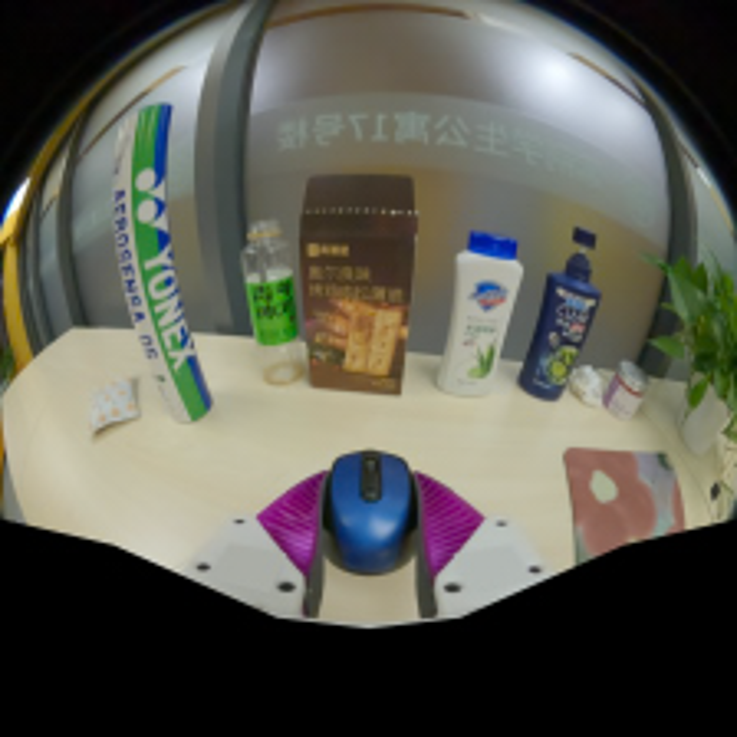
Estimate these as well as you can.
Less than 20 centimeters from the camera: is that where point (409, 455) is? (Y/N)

N

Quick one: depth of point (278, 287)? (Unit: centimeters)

Looks like 30.7 centimeters.

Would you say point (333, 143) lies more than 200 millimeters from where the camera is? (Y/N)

Y

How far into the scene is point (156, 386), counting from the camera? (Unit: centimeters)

Somewhere near 36.6 centimeters.

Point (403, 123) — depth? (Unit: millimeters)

The camera is 333 millimeters from point (403, 123).

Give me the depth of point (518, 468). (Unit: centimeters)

That's 26.3 centimeters.

